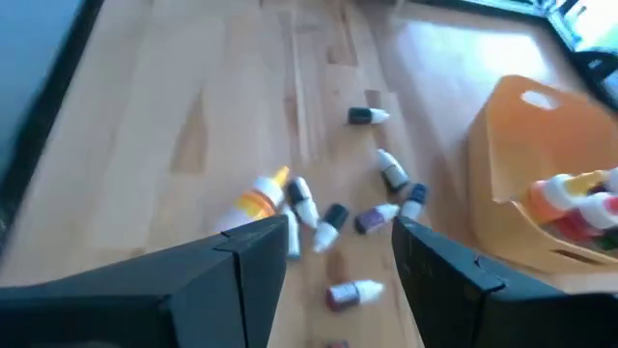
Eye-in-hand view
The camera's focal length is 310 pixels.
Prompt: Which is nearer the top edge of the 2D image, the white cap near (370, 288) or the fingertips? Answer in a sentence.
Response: The fingertips are closer to the top edge than the white cap near (370, 288).

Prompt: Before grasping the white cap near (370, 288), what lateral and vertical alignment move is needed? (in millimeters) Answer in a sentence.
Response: Translate 36mm to the right and 124mm down.

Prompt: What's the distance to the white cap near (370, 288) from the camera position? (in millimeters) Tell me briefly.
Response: Roughly 260mm.

